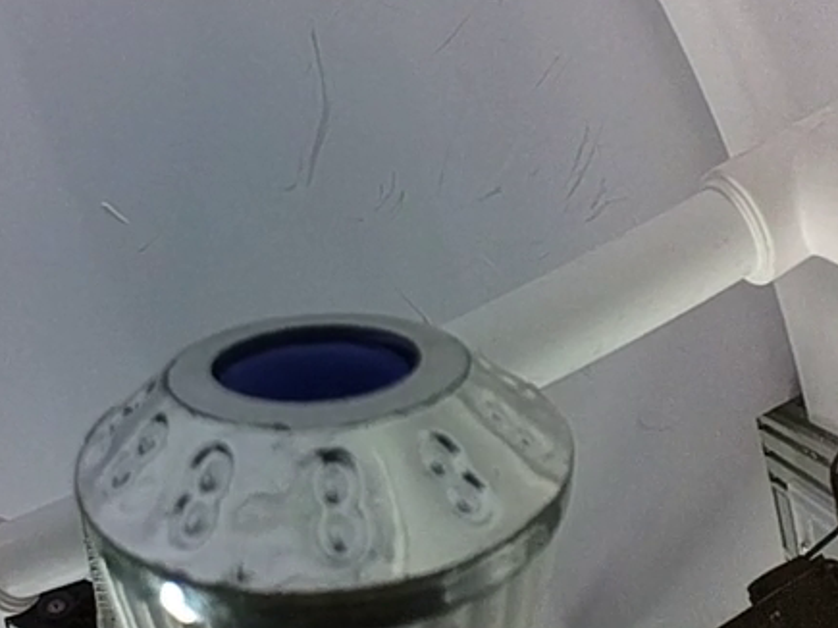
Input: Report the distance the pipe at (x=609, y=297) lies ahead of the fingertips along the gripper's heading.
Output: 7.0 cm in the pointing direction.
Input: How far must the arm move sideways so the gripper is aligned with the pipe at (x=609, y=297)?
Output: My estimate is 6.2 cm right.
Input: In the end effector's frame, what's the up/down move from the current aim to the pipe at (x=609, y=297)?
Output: Move 1.9 cm up.
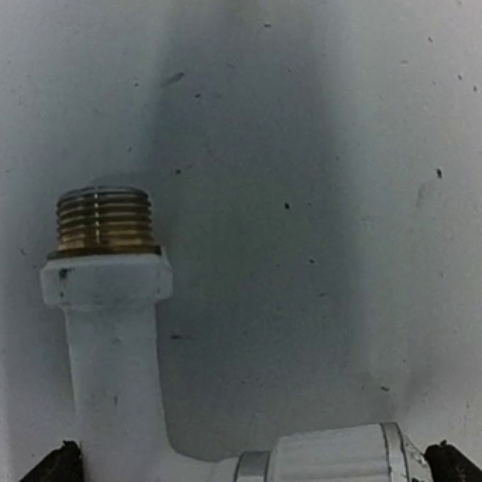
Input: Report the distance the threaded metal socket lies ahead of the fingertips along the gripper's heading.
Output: 3.1 cm in the pointing direction.
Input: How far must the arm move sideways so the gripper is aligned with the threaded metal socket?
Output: My estimate is 3.4 cm left.
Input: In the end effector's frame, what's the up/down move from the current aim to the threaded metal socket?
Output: Move 4.5 cm up.
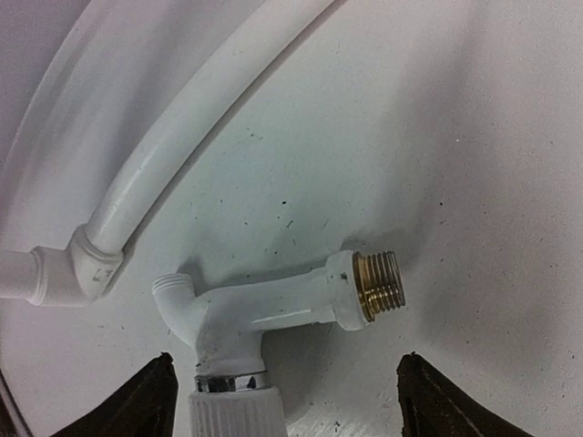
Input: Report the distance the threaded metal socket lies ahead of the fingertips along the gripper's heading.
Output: 2.0 cm in the pointing direction.
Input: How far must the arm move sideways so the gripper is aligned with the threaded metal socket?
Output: My estimate is 2.8 cm right.
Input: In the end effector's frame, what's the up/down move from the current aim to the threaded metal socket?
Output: Move 2.6 cm up.
